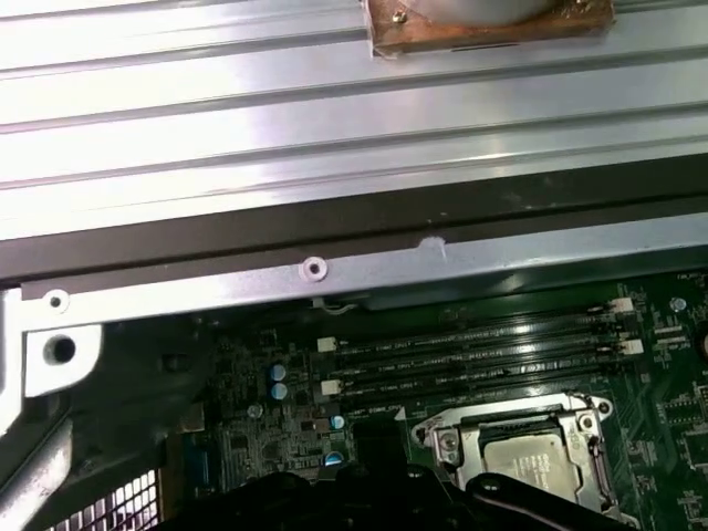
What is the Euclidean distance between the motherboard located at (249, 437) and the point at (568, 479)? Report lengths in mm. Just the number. 156
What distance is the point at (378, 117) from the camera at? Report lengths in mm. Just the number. 275
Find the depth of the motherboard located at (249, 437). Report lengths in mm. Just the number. 220
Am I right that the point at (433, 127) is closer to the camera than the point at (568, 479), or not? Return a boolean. False
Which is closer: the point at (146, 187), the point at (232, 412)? point at (232, 412)
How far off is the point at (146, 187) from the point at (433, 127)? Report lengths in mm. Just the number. 181
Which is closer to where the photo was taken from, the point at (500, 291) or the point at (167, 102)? point at (500, 291)
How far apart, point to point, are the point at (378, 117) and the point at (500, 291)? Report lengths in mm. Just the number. 132
